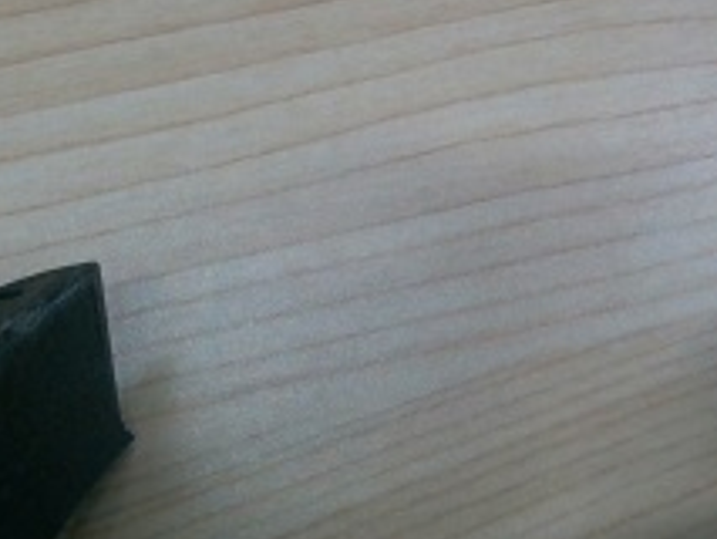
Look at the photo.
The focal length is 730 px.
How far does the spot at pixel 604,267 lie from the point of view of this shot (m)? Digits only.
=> 0.106
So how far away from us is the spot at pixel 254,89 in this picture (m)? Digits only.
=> 0.122
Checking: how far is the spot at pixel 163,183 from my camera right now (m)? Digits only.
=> 0.115
